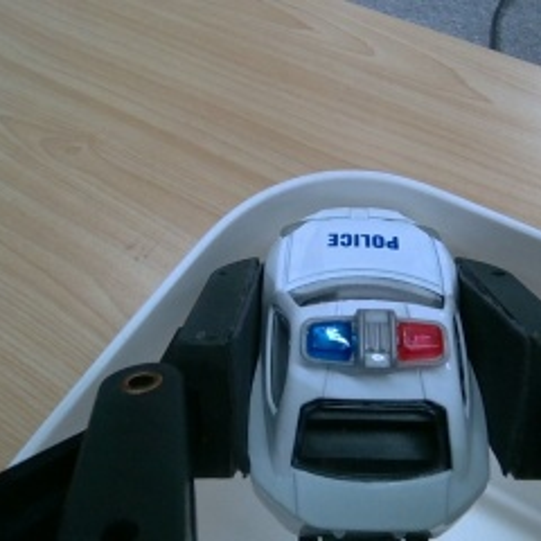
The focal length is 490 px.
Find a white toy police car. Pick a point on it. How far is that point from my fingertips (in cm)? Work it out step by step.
Where the fingertips would meet: at (353, 307), depth ≈ 11.2 cm
White toy police car: at (370, 436), depth ≈ 8.2 cm
Ahead = object depth - fingertip depth = 8.2 - 11.2 = -3.0 cm
Right of the fingertips ≈ 0.1 cm
Down from the fingertips ≈ 1.9 cm
Total distance = sqrt(ahead^2 + right^2 + down^2) = sqrt((-3.0)^2 + 0.1^2 + 1.9^2) = 3.6 cm
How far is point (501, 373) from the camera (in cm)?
8.2
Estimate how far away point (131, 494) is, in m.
0.051
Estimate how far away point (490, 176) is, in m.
0.286
